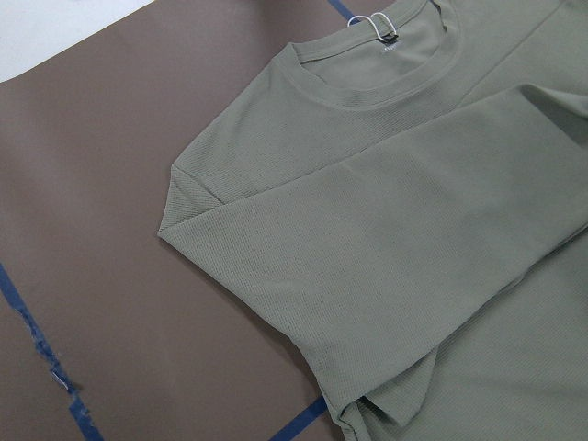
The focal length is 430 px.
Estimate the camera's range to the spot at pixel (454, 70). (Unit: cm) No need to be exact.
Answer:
~42 cm
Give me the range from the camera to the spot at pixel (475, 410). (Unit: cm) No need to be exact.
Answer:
~32 cm
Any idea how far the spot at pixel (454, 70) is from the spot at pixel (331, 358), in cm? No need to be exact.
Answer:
~30 cm
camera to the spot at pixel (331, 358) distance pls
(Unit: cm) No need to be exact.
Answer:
~32 cm
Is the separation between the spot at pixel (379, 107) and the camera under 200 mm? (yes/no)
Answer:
no
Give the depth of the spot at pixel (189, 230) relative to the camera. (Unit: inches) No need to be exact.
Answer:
~14 in
